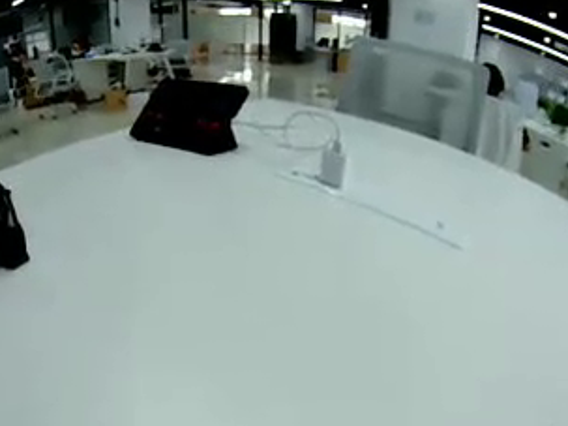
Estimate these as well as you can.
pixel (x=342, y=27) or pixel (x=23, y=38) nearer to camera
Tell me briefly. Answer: Closer: pixel (x=23, y=38)
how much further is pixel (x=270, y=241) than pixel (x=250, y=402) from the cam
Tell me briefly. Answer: Around 0.19 meters deeper.
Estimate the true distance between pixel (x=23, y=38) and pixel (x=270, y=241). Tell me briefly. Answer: 5.83 meters
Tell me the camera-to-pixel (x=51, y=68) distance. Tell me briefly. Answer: Around 4.18 meters.
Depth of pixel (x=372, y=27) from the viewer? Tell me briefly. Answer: About 5.10 meters.
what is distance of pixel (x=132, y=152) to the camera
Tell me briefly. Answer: 0.66 meters or so.
